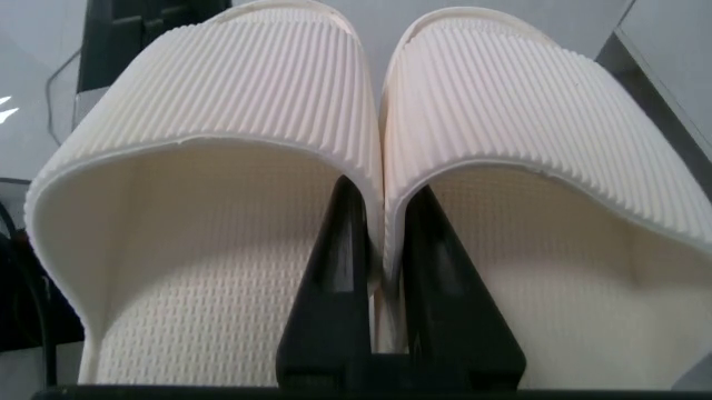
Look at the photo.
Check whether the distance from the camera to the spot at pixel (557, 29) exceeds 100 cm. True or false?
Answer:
false
